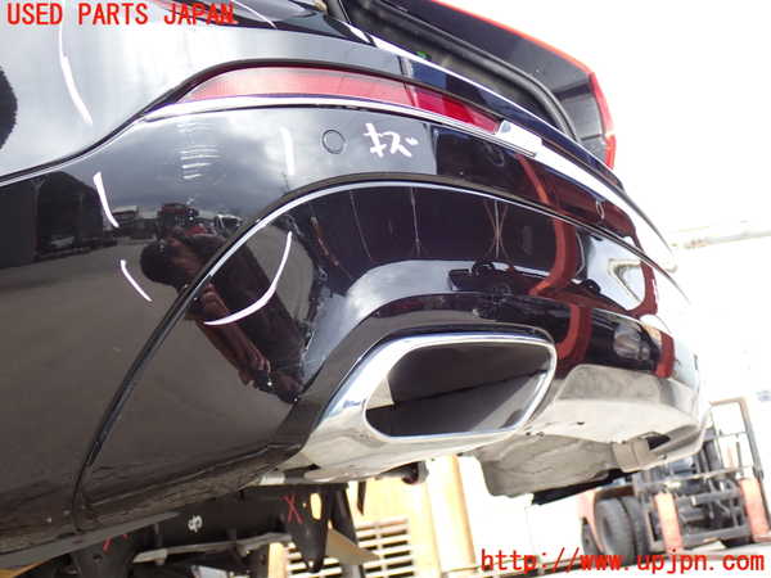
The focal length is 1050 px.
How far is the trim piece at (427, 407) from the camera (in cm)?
95.5
